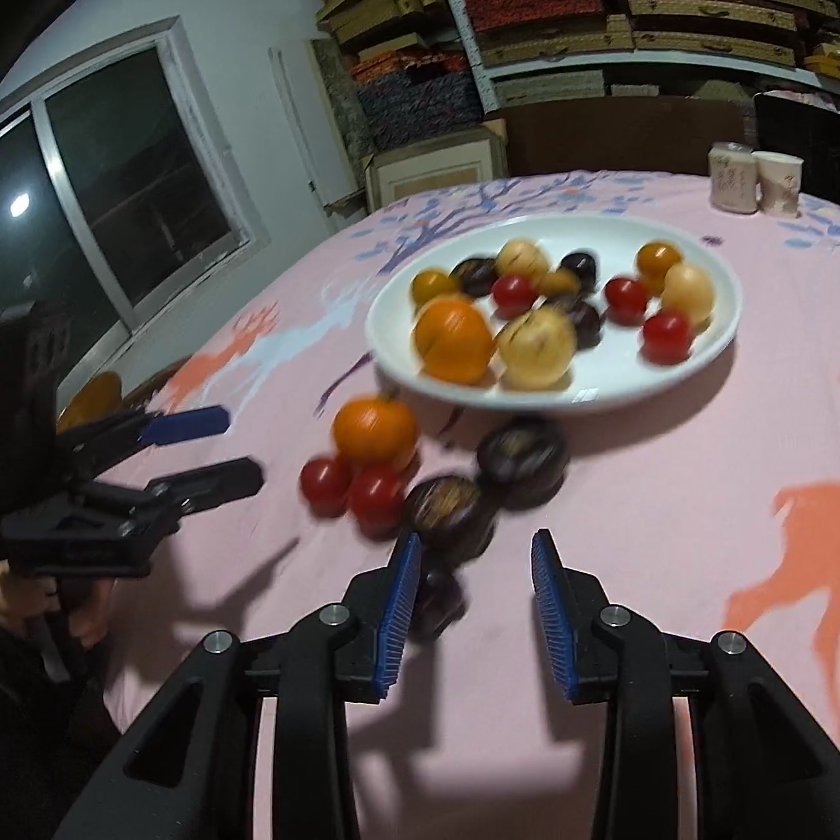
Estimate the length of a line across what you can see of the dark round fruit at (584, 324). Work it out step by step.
Real span ≈ 3.6 cm
Edges: (562, 295), (598, 343)
Span in pixels = √((598 - 562)² + (343 - 295)²) = 60 px
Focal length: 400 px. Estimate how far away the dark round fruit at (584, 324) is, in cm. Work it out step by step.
Distance = focal length · real span / span in pixels = 400 · 3.6 / 60 = 24.0 cm
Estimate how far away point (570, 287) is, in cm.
24.6
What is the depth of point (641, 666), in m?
0.062
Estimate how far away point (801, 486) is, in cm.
14.0
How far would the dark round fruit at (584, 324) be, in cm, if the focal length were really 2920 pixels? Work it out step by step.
Distance = focal length · real span / span in pixels = 2920 · 3.6 / 60 = 175.2 cm
